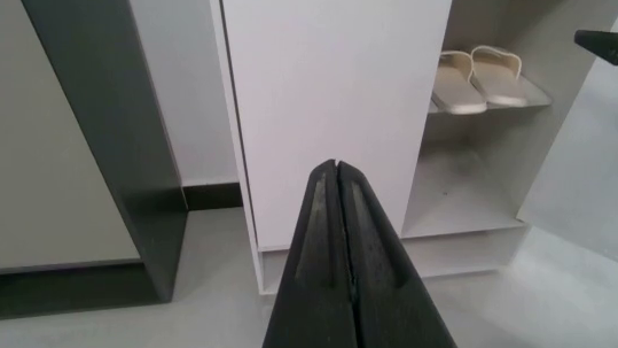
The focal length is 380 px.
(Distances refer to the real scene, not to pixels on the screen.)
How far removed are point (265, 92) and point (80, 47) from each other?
23.2 cm

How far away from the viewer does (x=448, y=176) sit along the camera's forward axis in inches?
30.11

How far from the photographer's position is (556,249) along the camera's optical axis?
0.798 meters

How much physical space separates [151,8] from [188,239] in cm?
46.5

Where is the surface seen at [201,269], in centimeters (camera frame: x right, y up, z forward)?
(-22.2, -19.7, 76.3)

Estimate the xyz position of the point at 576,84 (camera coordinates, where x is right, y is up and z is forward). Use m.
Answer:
(0.370, 0.124, 0.522)

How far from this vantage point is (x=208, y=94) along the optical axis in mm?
739

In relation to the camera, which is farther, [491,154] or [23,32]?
[491,154]

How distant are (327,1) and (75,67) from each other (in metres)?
0.302

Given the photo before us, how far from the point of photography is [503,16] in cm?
69.6

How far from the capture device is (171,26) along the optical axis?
0.661m

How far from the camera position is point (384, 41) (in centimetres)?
43.0

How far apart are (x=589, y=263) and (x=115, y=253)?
3.017ft

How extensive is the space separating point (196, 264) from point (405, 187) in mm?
462

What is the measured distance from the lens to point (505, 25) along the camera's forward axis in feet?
2.267

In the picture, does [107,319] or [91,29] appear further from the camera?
[107,319]

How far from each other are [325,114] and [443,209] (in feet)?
1.135

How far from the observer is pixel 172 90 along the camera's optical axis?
72.5 centimetres

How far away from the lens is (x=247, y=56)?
42.4 cm

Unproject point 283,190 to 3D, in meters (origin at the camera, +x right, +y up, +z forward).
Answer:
(-0.037, -0.024, 0.548)
